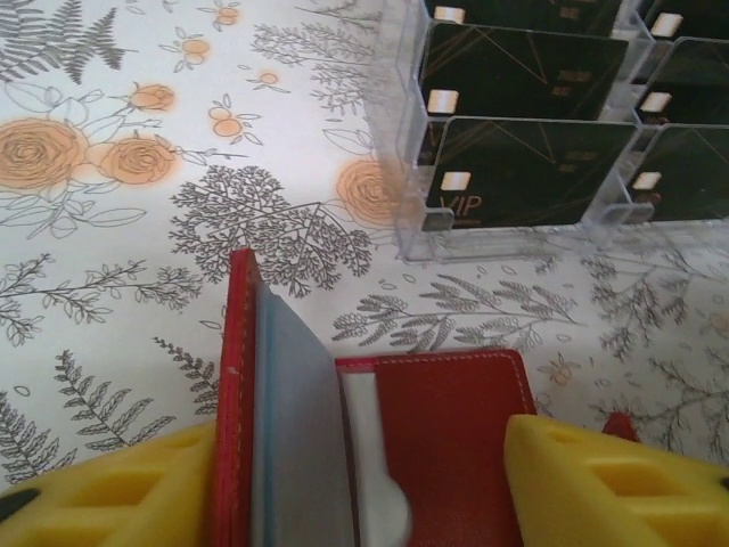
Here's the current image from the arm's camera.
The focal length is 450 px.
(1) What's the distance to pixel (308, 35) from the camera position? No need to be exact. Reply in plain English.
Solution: The estimated depth of pixel (308, 35) from the camera is 0.26 m.
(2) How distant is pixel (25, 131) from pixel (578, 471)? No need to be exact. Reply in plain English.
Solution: The distance of pixel (578, 471) from pixel (25, 131) is about 0.23 m.
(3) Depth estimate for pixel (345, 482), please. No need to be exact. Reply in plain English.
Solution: The depth of pixel (345, 482) is 0.14 m.
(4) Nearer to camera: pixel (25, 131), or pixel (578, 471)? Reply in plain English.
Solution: In this photo, of pixel (25, 131) and pixel (578, 471), the one closer to the camera is pixel (578, 471).
